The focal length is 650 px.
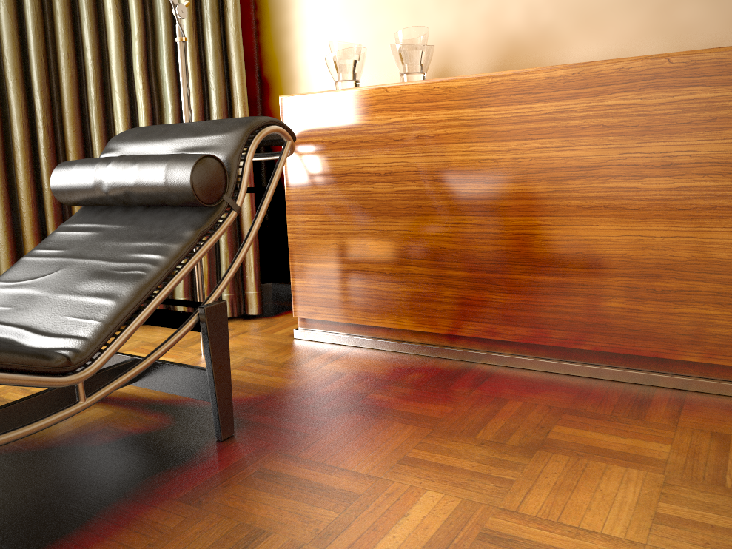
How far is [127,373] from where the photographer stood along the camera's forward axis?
1.41m

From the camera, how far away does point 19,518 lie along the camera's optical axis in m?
1.34

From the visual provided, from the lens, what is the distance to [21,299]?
62.2 inches

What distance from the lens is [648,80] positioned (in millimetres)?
1674

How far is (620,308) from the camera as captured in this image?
183cm

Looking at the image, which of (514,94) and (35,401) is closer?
(35,401)

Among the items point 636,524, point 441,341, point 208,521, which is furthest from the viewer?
point 441,341

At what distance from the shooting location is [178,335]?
1.52 meters

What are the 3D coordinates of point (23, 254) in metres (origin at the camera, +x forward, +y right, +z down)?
(2.63, -1.38, -0.08)

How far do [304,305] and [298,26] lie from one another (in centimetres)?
121

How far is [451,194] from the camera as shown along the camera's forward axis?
79.8 inches

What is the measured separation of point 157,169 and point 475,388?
41.5 inches

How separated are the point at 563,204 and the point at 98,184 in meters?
1.28

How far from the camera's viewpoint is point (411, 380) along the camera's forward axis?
198cm

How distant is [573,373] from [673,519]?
744 mm

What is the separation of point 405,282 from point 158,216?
2.77ft

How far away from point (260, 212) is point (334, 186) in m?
0.55

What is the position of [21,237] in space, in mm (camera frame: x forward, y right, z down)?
(2616, -1383, -150)

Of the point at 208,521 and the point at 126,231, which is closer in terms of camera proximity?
the point at 208,521

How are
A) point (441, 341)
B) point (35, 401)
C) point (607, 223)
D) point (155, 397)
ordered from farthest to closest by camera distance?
1. point (441, 341)
2. point (155, 397)
3. point (607, 223)
4. point (35, 401)

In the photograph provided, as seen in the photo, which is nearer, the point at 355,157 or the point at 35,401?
the point at 35,401

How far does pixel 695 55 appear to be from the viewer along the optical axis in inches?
63.3

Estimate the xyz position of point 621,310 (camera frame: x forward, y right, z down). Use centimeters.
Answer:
(183, 71, 10)
